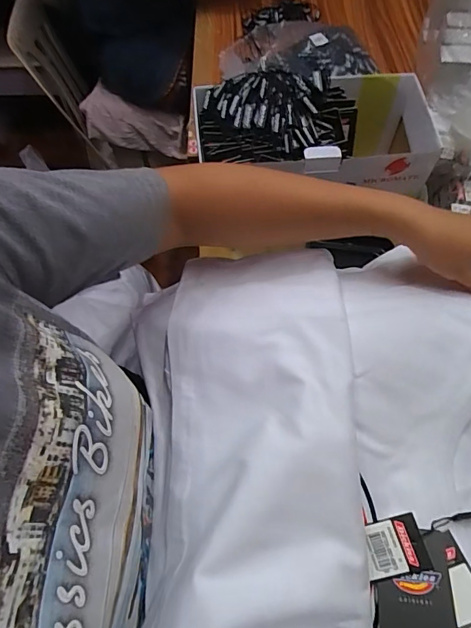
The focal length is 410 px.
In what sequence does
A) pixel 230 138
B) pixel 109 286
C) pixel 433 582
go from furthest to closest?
1. pixel 109 286
2. pixel 230 138
3. pixel 433 582

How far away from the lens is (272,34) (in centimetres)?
72.9

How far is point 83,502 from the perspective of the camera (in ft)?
0.780

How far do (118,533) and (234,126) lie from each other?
1.393 ft

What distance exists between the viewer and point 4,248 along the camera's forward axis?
23.0cm

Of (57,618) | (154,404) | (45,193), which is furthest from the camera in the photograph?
(154,404)

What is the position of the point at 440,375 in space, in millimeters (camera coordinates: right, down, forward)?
(166, 50, 335)

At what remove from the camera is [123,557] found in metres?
0.253

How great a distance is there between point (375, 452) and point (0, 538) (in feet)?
0.855

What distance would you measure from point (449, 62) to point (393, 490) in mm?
531

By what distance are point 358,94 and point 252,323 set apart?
1.173 ft

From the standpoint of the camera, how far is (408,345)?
0.340 metres

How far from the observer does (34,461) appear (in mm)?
213

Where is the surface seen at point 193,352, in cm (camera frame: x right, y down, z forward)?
(-3.7, 3.4, 36.7)

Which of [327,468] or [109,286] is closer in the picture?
[327,468]

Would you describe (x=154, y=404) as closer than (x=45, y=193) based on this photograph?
No

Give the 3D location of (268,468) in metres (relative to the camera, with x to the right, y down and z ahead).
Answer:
(0.024, 0.111, 0.297)

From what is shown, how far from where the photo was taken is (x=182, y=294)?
1.280 ft

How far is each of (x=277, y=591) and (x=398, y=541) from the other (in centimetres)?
10.2

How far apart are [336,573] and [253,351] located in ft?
0.547

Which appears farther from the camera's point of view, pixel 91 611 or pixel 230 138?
pixel 230 138

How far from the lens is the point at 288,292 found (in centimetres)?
36.4

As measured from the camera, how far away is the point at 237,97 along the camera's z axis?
48.0cm
